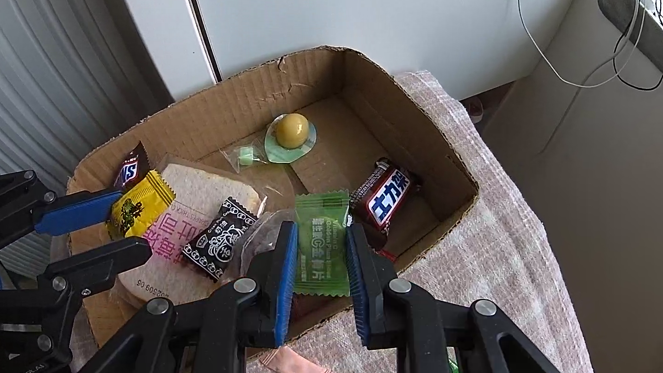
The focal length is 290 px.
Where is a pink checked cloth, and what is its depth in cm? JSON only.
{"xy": [497, 256], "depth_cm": 19.2}
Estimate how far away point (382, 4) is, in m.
0.223
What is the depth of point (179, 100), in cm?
20.7
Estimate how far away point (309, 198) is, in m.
0.128
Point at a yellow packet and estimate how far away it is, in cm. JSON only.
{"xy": [135, 212], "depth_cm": 11.2}
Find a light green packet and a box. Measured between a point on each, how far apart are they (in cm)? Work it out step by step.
Light green packet: at (320, 214), depth ≈ 12.4 cm
Box: at (363, 118), depth ≈ 25.1 cm
Difference across the image ≈ 7.3 cm
Depth difference = 25.1 - 12.4 = 12.7 cm
Distance = √(difference across the image² + depth difference²) = √(7.3² + 12.7²) = 14.6 cm
